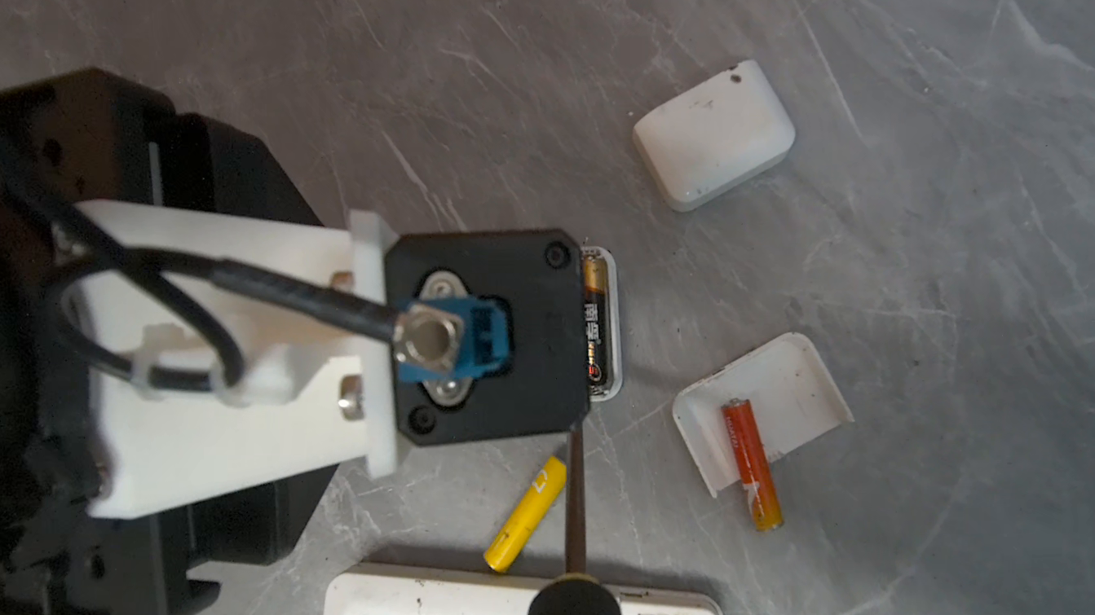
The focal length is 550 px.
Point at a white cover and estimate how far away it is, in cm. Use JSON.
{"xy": [785, 389], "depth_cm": 20.1}
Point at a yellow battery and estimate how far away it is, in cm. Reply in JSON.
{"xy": [526, 511], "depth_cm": 19.7}
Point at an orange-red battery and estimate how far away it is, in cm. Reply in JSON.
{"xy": [750, 467], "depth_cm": 19.2}
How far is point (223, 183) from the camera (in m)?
0.122
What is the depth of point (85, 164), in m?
0.103
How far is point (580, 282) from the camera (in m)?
0.088
